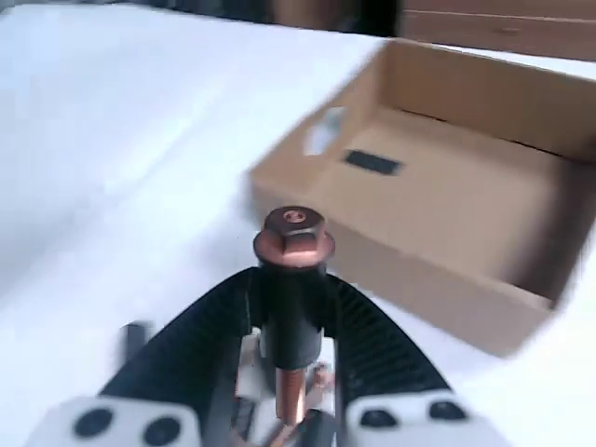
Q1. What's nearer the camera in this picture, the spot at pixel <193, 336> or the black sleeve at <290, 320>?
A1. the spot at pixel <193, 336>

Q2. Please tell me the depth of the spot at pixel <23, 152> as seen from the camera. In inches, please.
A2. 16.6 in

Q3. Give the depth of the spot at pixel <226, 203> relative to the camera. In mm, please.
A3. 343 mm

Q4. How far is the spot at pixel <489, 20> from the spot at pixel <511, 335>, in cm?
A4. 132.0 cm

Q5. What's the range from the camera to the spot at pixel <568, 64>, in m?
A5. 0.407 m

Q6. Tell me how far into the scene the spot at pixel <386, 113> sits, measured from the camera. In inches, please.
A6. 15.5 in

